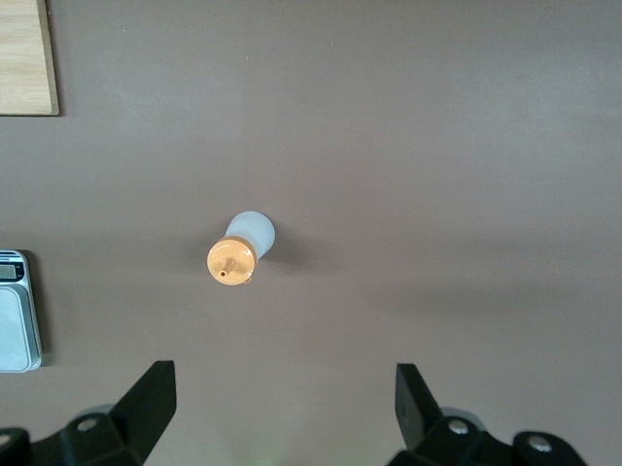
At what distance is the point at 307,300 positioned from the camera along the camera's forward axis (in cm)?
58.9

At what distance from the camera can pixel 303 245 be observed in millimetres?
571

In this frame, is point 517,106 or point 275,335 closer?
point 517,106

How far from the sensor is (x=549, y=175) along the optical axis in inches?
21.08

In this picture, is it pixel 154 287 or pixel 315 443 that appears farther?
pixel 315 443

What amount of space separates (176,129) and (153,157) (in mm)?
55

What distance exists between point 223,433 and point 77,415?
0.257 meters

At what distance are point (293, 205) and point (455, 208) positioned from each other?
0.237m

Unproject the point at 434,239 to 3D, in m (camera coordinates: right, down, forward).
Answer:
(0.182, 0.007, 0.561)

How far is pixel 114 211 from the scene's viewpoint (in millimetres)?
570

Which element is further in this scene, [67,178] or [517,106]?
[67,178]

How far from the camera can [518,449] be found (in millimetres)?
96

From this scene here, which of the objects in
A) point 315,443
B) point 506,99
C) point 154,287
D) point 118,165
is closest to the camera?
point 506,99

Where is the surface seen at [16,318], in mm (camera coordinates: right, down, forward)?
(-460, 130, 576)

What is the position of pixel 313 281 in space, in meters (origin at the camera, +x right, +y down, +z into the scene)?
(0.000, 0.072, 0.582)

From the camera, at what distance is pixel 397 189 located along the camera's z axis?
54.8 cm

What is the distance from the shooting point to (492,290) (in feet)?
1.886

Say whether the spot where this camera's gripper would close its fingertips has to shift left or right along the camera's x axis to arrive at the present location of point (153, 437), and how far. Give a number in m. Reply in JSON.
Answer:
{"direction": "left", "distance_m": 0.044}

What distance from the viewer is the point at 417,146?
53.4 centimetres

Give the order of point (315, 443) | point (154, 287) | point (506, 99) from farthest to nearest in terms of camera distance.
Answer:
point (315, 443) → point (154, 287) → point (506, 99)

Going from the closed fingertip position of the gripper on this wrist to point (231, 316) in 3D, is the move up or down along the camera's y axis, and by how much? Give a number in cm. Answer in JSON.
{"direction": "down", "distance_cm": 7.2}

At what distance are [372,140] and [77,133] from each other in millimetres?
432

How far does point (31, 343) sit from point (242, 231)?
1.379ft

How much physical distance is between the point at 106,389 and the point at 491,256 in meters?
0.668

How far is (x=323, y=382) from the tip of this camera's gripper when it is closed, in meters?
0.493

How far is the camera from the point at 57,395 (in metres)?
0.643

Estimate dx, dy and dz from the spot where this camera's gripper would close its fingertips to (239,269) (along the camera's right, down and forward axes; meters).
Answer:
(-0.071, -0.021, 0.252)
